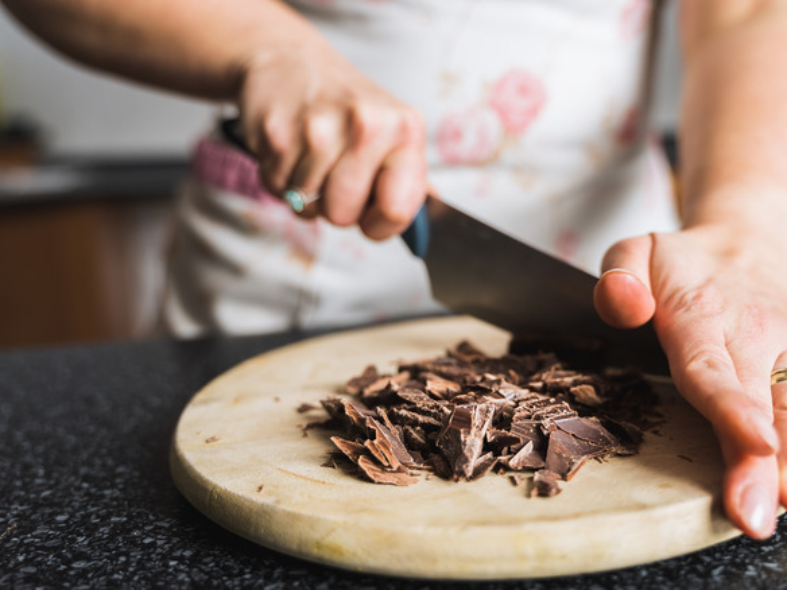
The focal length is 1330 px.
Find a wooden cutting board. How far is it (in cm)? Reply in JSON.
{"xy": [430, 515], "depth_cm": 48.5}
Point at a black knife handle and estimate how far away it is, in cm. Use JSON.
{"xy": [408, 233], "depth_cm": 69.4}
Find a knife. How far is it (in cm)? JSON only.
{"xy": [512, 284], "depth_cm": 66.7}
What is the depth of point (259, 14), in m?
0.688
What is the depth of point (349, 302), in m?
0.858
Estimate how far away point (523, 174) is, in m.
0.865
